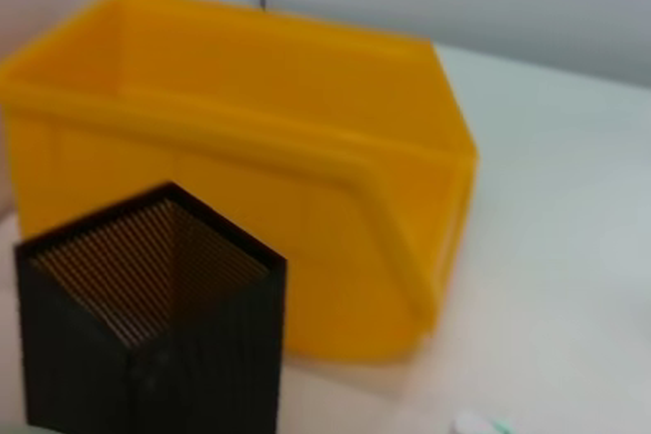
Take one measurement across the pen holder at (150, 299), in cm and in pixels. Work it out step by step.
Physical size: about 9.4 cm
Edges: (20, 324), (282, 324)
Size in pixels = 282 - 20 = 262 px
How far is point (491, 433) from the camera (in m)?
0.429
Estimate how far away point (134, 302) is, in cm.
41.0
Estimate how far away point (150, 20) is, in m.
0.564
